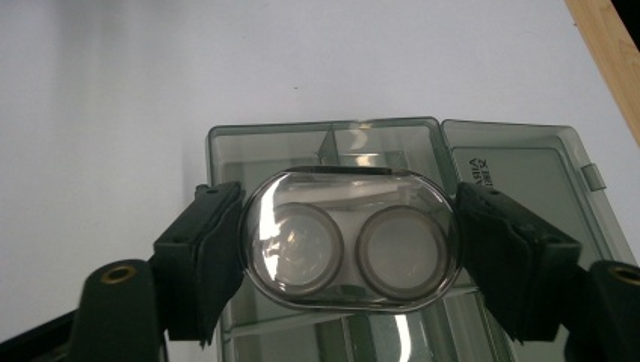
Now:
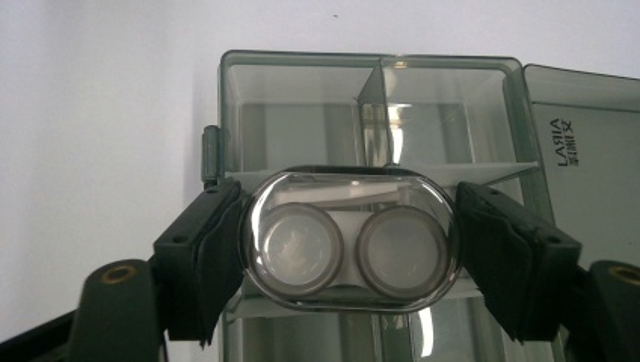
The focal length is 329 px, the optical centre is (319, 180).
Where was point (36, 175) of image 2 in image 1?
[48, 236]
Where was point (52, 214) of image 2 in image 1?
[62, 269]
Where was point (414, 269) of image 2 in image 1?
moved
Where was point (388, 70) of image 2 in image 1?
[340, 131]
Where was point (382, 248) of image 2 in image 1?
moved
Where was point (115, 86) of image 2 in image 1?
[115, 156]
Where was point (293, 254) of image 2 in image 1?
moved
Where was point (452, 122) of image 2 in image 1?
[396, 166]
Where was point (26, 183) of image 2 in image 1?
[38, 243]
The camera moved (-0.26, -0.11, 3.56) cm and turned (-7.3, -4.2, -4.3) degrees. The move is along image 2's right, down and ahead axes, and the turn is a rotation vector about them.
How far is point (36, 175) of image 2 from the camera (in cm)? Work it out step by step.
In image 1: (48, 236)
Lens distortion: small
Without the rotation = (48, 236) rotated by (7.3, 4.2, 4.3) degrees = (87, 173)
Shift in x = 87 − 36 = 51 px
Pixels from centre = 87 − 319 = -232 px
Depth = (focal length × move right − pixels from centre × move ahead) / shift = (329 × (-0.26) − (-232) × 3.56) / 51 = (-85.54 − (-825.92)) / 51 = 740.38 / 51 = 14.5 cm
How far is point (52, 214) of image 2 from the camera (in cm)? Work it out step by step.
In image 1: (62, 269)
Lens distortion: small
Without the rotation = (62, 269) rotated by (7.3, 4.2, 4.3) degrees = (100, 205)
Shift in x = 100 − 52 = 48 px
Pixels from centre = 100 − 319 = -219 px
Depth = (focal length × move right − pixels from centre × move ahead) / shift = (329 × (-0.26) − (-219) × 3.56) / 48 = (-85.54 − (-779.64)) / 48 = 694.1 / 48 = 14.5 cm
